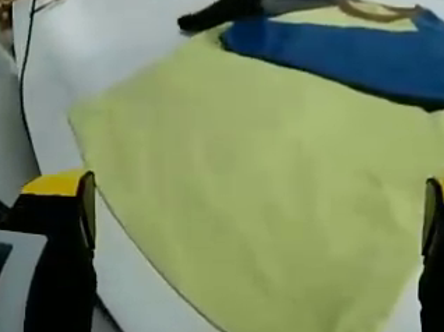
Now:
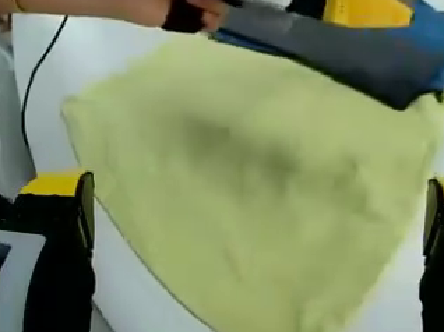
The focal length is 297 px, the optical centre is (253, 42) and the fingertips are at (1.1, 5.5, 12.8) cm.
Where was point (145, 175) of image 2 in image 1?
[157, 180]
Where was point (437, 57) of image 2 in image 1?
out of view
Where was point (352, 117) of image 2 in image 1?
[369, 130]
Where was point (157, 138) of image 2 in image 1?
[168, 145]
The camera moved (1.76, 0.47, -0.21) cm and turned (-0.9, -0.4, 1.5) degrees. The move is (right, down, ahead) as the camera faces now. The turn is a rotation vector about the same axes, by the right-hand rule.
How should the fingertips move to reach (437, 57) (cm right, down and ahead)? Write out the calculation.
In image 1: out of view, so can't triangulate
Depth by eye: about 25.1 cm
Right of the camera: about 18.1 cm
Down from the camera: about 1.5 cm
From the fingertips = (right, down, depth) - fingertips = (18.1, 1.5, 25.1) - (1.1, 5.5, 12.8) = (17.0, -4.0, 12.3) cm
Between the fingers? no
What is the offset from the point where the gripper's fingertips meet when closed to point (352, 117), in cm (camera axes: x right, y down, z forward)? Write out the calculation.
In image 1: (369, 130)
Lens distortion: too large to triangulate
Depth by eye: about 22.3 cm
Right of the camera: about 7.9 cm
Down from the camera: about 6.1 cm
From the fingertips = (right, down, depth) - fingertips = (7.9, 6.1, 22.3) - (1.1, 5.5, 12.8) = (6.8, 0.6, 9.5) cm
Between the fingers? no
